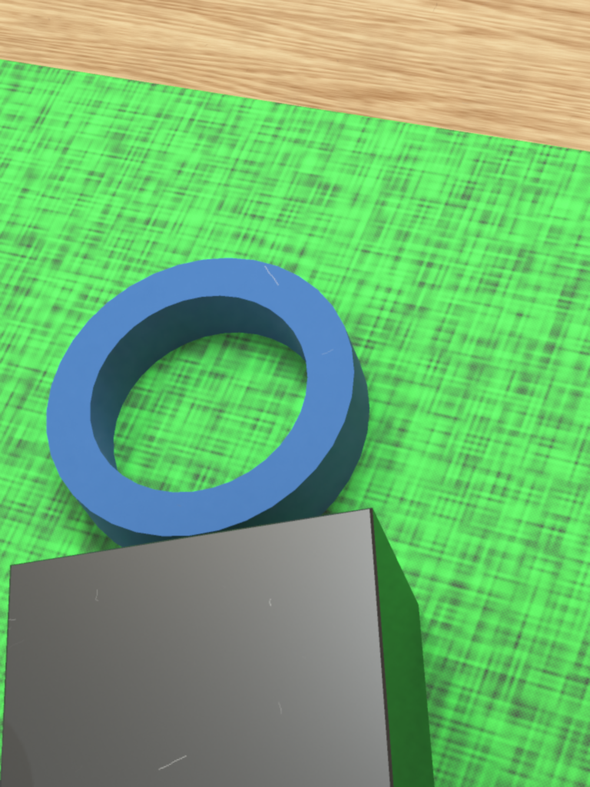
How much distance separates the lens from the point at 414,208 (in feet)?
2.093

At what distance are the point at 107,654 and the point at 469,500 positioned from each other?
138mm

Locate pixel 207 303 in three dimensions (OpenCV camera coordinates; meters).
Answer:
(-0.030, -0.031, 0.615)

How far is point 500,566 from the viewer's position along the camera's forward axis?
1.831 ft

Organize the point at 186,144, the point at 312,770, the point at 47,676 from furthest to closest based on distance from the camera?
the point at 186,144, the point at 47,676, the point at 312,770

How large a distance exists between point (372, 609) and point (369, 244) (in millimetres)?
188

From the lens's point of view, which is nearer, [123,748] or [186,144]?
[123,748]

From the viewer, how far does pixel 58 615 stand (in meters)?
0.508

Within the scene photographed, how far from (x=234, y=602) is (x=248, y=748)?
0.043m

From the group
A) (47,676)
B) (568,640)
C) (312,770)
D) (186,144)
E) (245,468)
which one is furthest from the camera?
(186,144)

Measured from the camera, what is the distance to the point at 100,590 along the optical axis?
50.9cm

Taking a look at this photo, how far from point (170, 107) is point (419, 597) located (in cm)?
23.8

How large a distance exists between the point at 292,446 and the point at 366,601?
0.097 meters

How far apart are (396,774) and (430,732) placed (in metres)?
0.072

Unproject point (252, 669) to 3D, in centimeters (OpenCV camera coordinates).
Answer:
(-1.2, 7.5, 48.4)

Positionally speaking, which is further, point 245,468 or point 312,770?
point 245,468

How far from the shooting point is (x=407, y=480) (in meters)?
0.582

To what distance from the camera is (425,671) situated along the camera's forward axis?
1.793 ft

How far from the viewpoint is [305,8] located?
156.3cm

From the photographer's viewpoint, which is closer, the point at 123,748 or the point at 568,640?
the point at 123,748

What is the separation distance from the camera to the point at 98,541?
0.600 metres

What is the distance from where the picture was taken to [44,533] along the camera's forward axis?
0.607 metres

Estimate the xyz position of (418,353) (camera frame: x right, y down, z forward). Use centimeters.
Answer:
(4.2, -1.4, 60.6)
